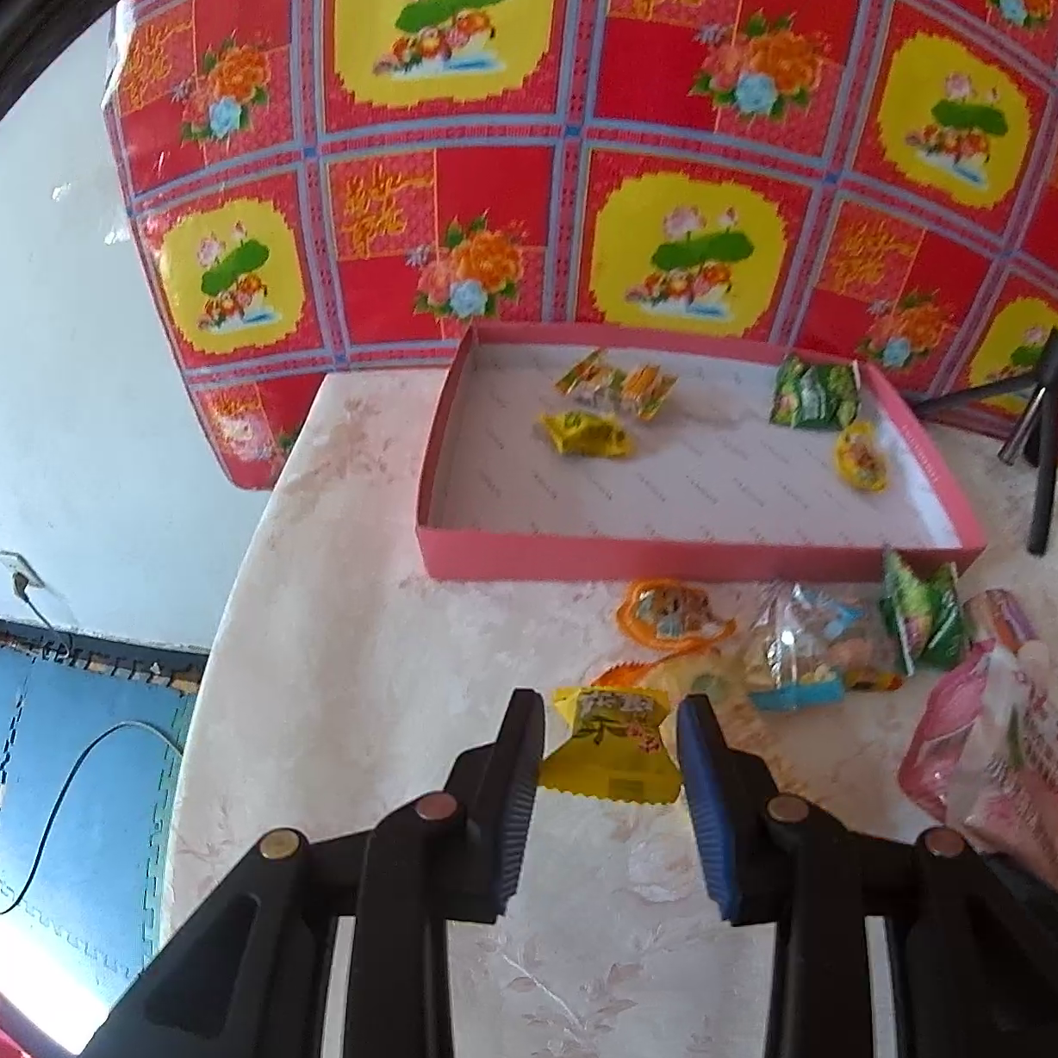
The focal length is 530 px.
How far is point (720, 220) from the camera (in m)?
0.248
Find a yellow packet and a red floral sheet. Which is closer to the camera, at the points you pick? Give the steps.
Yellow packet: at (576, 432), depth ≈ 25.4 cm
Red floral sheet: at (351, 171), depth ≈ 20.4 cm
Comparison: 20.4 < 25.4
Closer to the camera: red floral sheet
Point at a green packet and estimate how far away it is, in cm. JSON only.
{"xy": [816, 396], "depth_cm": 29.7}
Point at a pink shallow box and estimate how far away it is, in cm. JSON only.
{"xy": [720, 494], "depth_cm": 26.5}
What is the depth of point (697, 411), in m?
0.306
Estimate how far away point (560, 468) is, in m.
0.262
